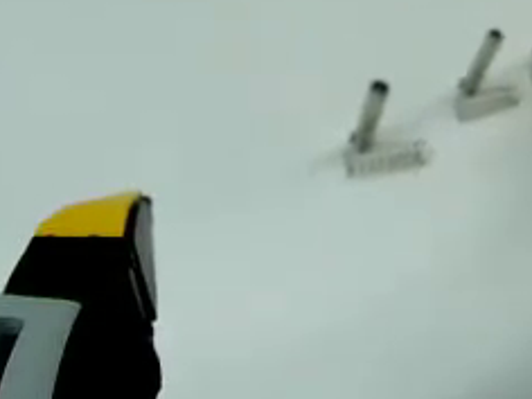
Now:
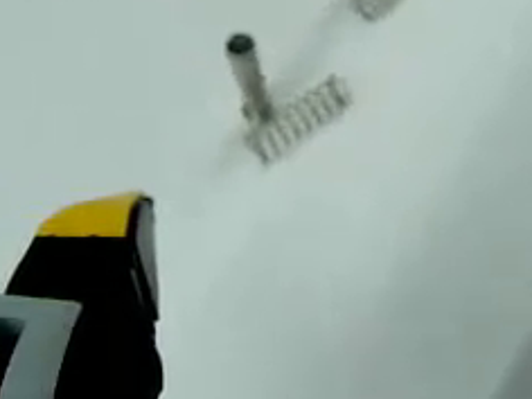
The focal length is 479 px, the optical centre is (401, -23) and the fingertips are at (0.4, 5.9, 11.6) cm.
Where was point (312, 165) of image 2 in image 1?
[384, 194]
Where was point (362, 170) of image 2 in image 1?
[415, 210]
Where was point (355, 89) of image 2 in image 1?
[435, 156]
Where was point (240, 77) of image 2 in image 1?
[364, 110]
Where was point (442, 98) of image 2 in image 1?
[491, 189]
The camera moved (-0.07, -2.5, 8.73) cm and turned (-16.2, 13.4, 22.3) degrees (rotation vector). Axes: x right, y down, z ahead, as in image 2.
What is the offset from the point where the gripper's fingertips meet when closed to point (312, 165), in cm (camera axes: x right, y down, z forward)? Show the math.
Match in image 1: (384, 194)
Lens distortion: noticeable, but triangulation still works here
Without the rotation = (384, 194) rotated by (16.2, -13.4, -22.3) degrees = (332, 63)
Disparity in y = 63 - 165 = -102 px
Pixels from centre = 63 - (-23) = 86 px
Depth = (focal length * move down - pixels from centre * move ahead) / disparity = (479 * (-2.5) - 86 * 8.73) / (-102) = (-1197.5 - 750.78) / (-102) = -1948.28 / (-102) = 19.1 cm
Right of the camera ≈ -3.8 cm
Down from the camera ≈ 8.1 cm
Offset = (right, down, depth) - fingertips = (-3.8, 8.1, 19.1) - (0.4, 5.9, 11.6) = (-4.2, 2.2, 7.5) cm
Would the fingertips close on that exact spot? no
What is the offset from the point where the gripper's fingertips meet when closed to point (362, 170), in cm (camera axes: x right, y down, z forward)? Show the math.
Match in image 1: (415, 210)
Lens distortion: too large to triangulate
Depth ≈ 20.2 cm
Right of the camera ≈ -1.8 cm
Down from the camera ≈ 8.7 cm
Offset = (right, down, depth) - fingertips = (-1.8, 8.7, 20.2) - (0.4, 5.9, 11.6) = (-2.2, 2.8, 8.6) cm
Would the fingertips close on that exact spot? no
